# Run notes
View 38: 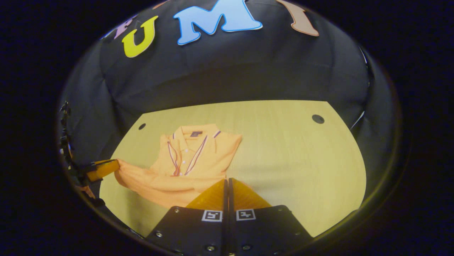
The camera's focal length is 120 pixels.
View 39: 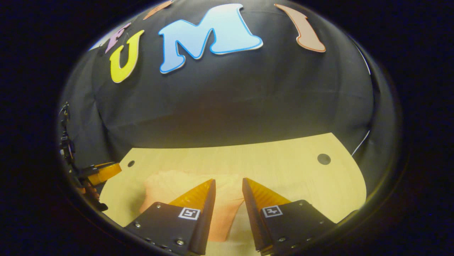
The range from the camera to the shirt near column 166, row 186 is 290 mm.
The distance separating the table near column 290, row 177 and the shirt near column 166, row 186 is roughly 384 mm.
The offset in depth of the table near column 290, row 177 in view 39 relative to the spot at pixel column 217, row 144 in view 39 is -207 mm.
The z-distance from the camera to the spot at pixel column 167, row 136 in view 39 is 470 mm.
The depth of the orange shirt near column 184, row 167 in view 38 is 291 mm.
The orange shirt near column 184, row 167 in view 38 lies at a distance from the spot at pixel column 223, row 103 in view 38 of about 379 mm.
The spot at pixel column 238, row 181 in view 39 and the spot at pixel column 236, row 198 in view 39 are 60 mm apart.
